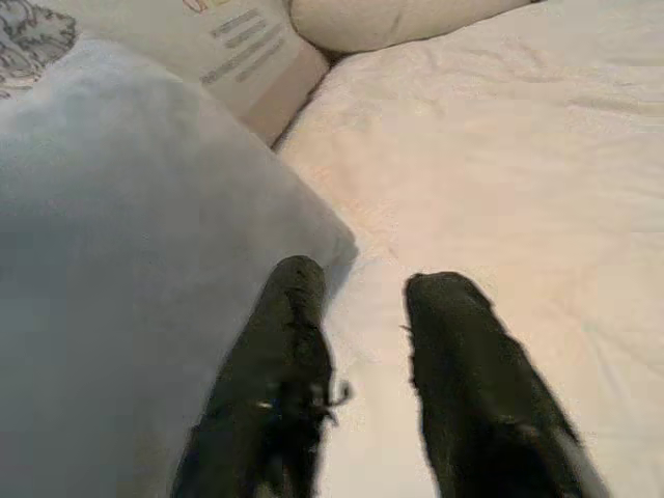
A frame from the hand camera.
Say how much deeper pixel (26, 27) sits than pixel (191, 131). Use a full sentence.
The extra depth of pixel (26, 27) over pixel (191, 131) is 5.2 cm.
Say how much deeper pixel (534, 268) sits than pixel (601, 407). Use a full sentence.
The extra depth of pixel (534, 268) over pixel (601, 407) is 9.0 cm.
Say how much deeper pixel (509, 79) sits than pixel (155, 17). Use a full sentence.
The extra depth of pixel (509, 79) over pixel (155, 17) is 13.4 cm.
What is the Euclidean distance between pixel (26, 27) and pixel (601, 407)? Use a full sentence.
distance from pixel (26, 27) to pixel (601, 407) is roughly 49.6 cm
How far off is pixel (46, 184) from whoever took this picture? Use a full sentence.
The estimated depth of pixel (46, 184) from the camera is 22.4 cm.
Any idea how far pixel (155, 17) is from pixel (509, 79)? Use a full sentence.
Measured in 3D, the distance from pixel (155, 17) to pixel (509, 79) is 47.3 cm.
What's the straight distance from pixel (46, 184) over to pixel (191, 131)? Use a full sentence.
The vector from pixel (46, 184) to pixel (191, 131) has a length of 10.1 cm.
